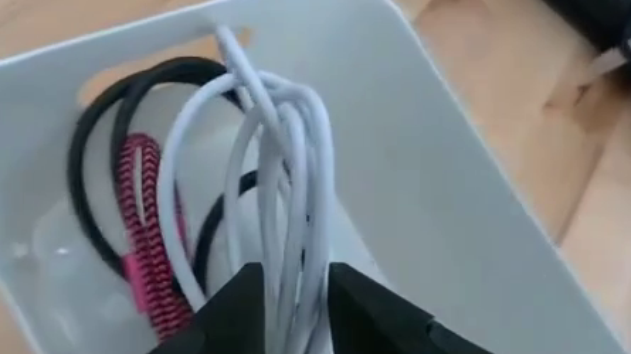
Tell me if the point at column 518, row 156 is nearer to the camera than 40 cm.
Yes.
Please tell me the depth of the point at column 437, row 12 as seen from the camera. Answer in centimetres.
28.8 cm.
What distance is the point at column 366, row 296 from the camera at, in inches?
3.4 in.
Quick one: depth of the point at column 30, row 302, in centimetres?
14.9 cm.
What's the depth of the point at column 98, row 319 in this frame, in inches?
6.2 in.
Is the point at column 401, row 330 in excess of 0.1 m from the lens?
No.
